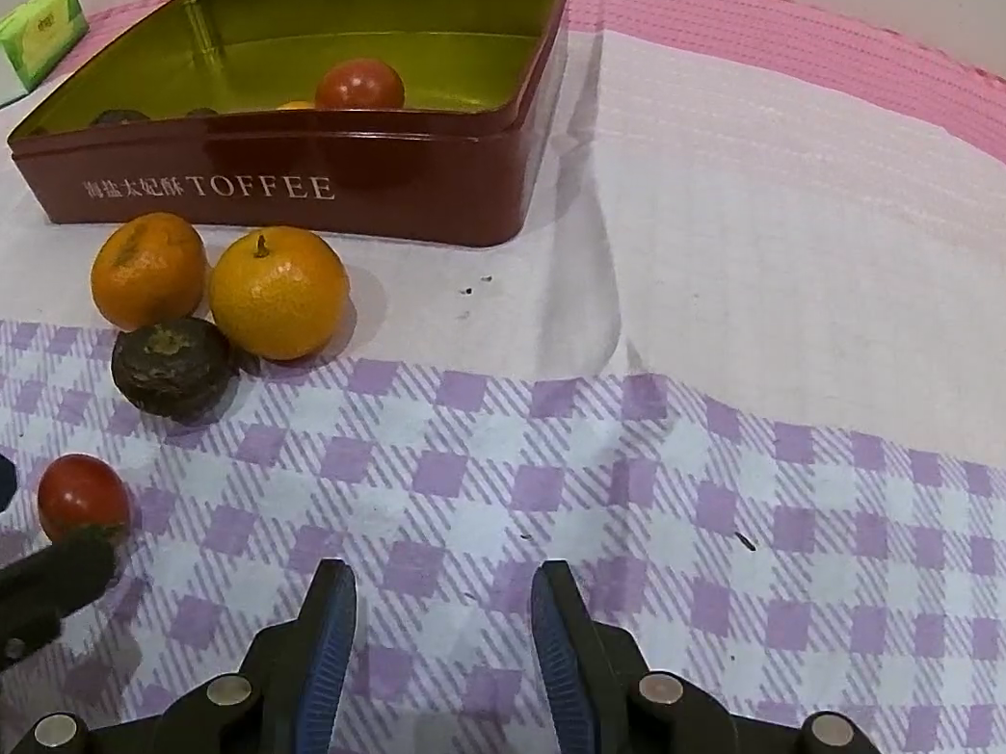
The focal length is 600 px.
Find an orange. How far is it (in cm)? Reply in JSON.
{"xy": [277, 290], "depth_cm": 15.5}
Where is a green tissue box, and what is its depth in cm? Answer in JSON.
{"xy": [9, 60], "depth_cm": 32.1}
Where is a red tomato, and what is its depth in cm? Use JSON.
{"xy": [78, 490], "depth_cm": 13.6}
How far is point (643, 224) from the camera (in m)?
0.195
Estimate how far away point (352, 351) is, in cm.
17.9
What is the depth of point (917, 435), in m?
0.147
